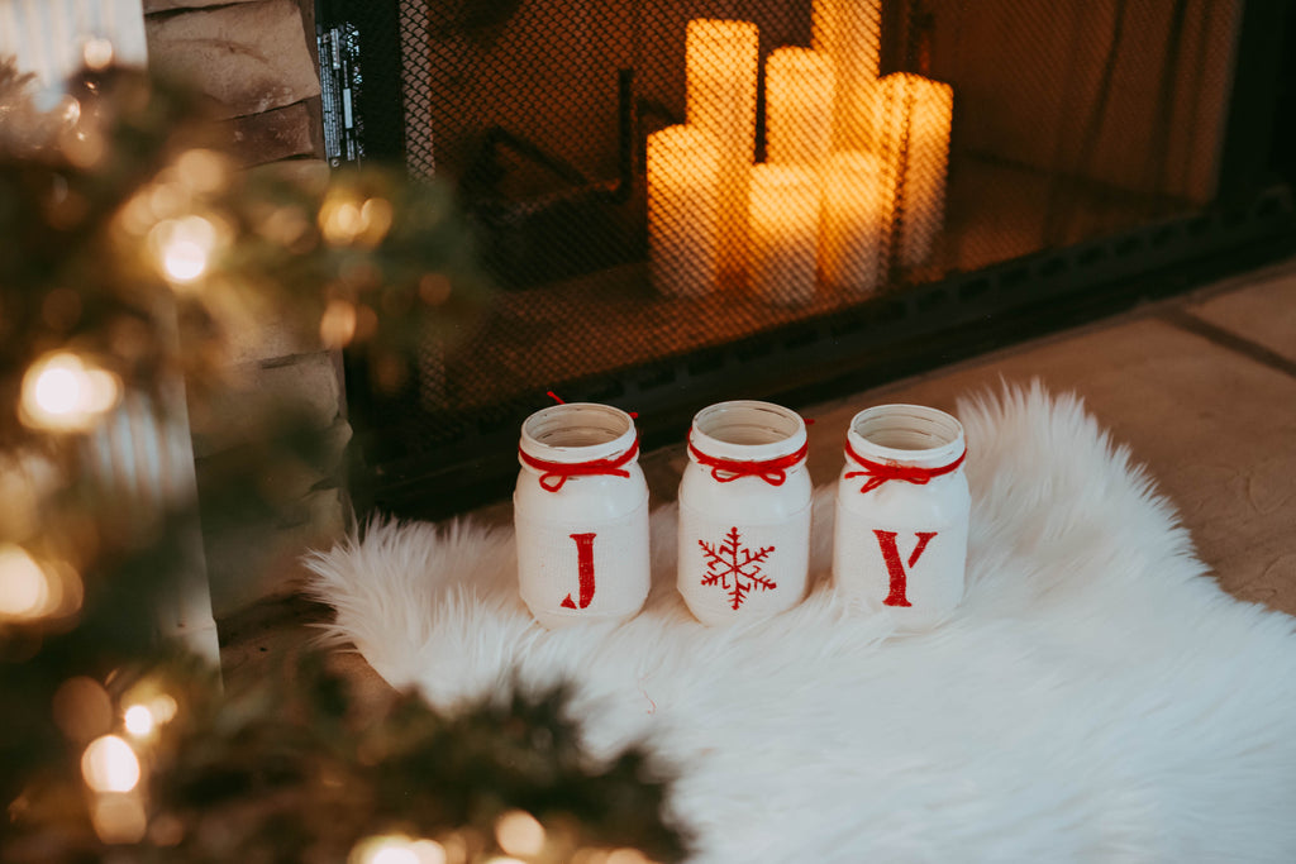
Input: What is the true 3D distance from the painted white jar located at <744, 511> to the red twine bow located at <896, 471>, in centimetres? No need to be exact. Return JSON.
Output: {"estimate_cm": 10}
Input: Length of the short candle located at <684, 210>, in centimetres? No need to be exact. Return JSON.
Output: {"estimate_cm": 13}
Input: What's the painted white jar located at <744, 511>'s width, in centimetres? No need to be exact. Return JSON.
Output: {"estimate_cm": 8}
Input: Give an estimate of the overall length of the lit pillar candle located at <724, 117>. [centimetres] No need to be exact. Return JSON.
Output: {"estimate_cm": 18}
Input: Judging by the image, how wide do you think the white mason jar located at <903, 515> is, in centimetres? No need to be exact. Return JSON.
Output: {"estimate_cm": 8}
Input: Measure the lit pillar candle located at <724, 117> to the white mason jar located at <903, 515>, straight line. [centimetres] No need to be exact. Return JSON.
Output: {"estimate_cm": 38}
